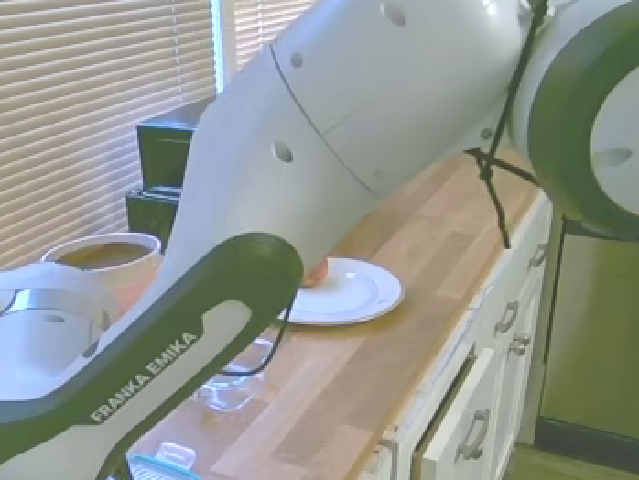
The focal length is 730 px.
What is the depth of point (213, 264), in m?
0.381
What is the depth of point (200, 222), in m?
0.390
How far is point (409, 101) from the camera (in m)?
0.355
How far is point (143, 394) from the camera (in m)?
0.418
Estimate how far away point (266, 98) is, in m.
0.379
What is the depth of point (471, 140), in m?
0.387
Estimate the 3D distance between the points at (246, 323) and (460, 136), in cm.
15.2
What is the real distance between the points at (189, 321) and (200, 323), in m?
0.007
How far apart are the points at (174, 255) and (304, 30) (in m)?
0.136
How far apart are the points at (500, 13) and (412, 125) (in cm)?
6.3
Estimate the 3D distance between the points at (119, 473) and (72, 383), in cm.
33.8
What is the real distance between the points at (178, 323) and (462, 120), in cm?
18.1
